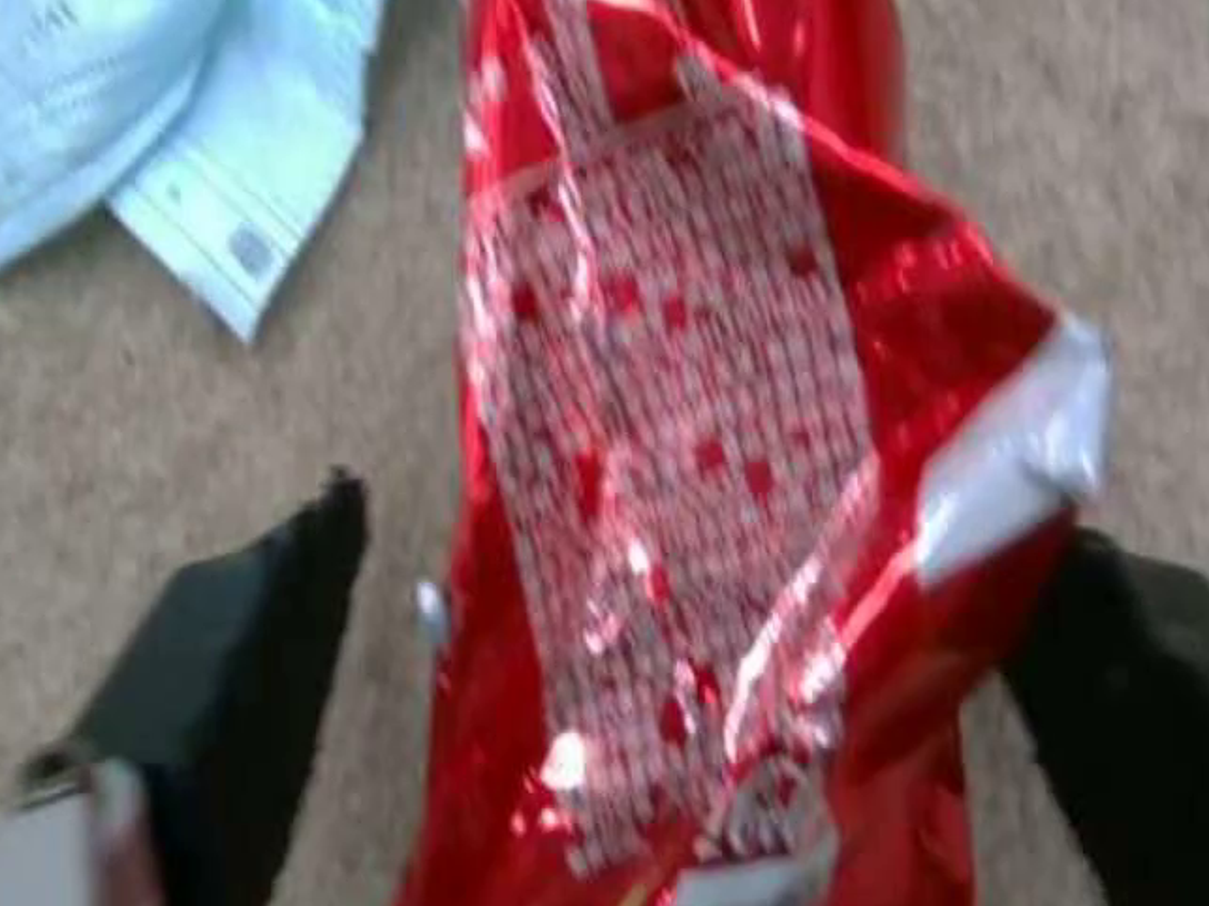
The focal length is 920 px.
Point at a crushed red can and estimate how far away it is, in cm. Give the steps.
Pixel: (785, 437)
Edge pixels: (465, 480), (1057, 544)
Size in pixels = √((1057 - 465)² + (544 - 480)²) = 595 px
Real size ≈ 5.0 cm
Depth = focal length × real size / size in pixels = 920 × 5.0 / 595 = 7.7 cm
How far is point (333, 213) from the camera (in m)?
0.152
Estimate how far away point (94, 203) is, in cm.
15.5
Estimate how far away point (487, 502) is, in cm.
8.0
